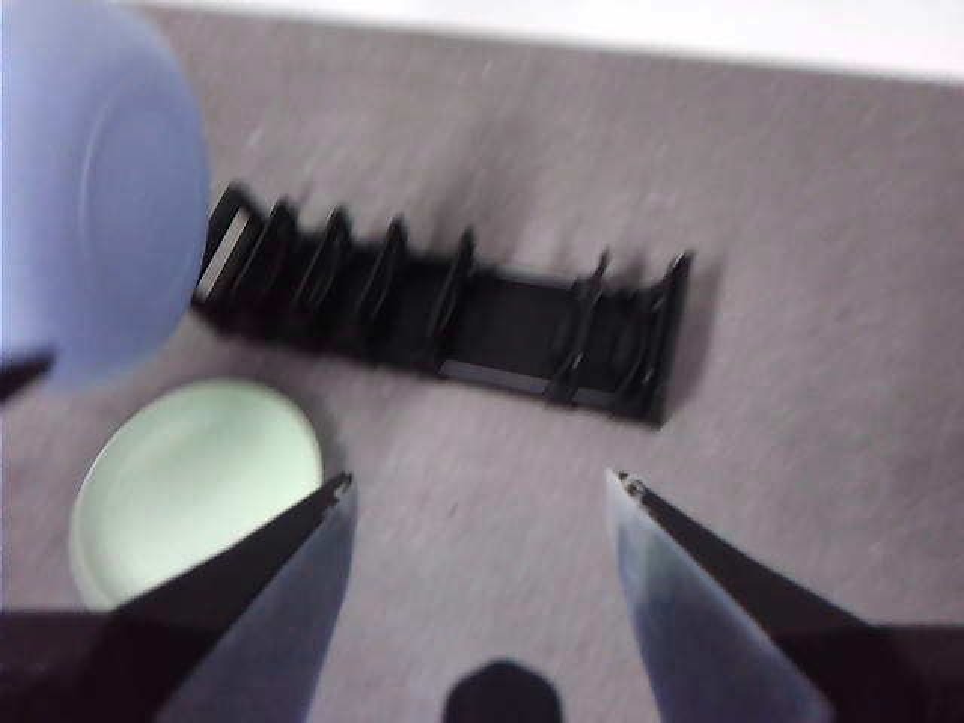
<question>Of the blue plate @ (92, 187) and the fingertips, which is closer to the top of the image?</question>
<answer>The blue plate @ (92, 187)</answer>
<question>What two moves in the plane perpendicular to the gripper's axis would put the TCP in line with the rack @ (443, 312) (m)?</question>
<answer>Left 0.041 meters and down 0.097 meters</answer>
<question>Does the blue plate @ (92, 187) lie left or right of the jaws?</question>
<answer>Left</answer>
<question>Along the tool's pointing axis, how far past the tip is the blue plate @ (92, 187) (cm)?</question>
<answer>~22.5 centimeters</answer>
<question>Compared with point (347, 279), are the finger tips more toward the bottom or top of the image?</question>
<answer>Bottom</answer>
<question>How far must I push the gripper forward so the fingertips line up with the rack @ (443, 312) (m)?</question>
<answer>~0.429 meters</answer>
